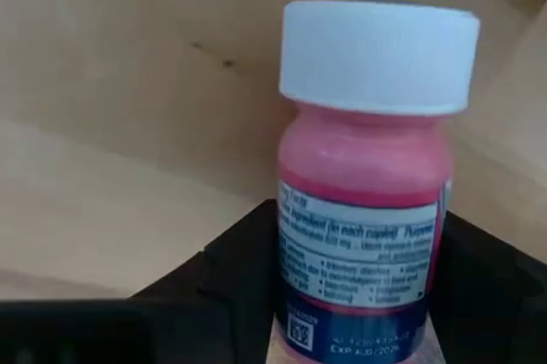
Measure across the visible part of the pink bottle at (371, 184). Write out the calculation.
Real size: about 3.2 cm
Opposite edges: (280, 179), (449, 190)
Size in the image = sqrt((449 - 280)^2 + (190 - 179)^2) = 169 px
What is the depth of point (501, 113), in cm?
11.8
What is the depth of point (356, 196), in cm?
7.0
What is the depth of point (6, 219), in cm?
10.6
